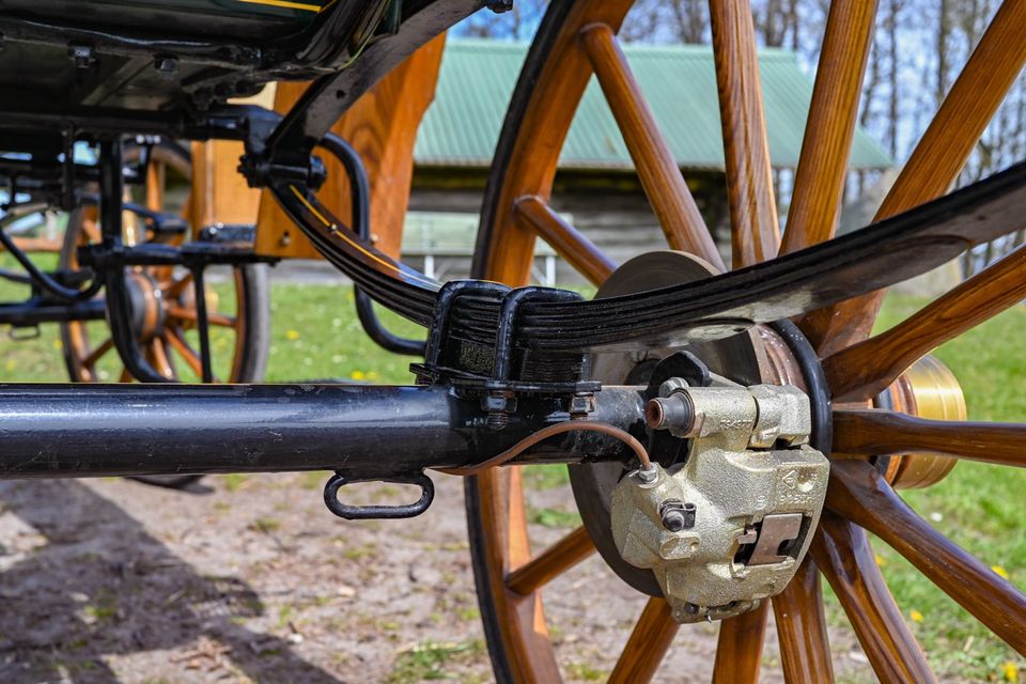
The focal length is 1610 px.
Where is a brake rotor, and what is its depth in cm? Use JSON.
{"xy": [638, 370], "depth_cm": 122.9}
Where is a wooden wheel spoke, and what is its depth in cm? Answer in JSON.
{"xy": [648, 148], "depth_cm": 138.7}
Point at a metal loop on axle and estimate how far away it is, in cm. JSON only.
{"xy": [378, 509], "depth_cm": 108.1}
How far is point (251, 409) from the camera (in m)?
1.058
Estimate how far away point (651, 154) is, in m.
1.384
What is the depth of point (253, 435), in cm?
105.4
